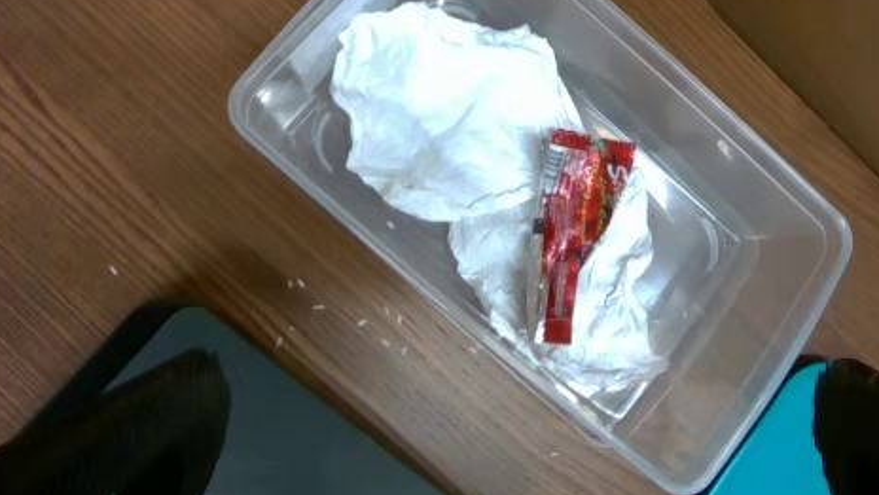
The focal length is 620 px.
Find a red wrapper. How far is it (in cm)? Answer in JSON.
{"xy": [588, 164], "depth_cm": 39.9}
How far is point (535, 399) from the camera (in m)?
0.407
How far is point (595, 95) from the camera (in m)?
0.437
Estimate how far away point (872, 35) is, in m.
0.402
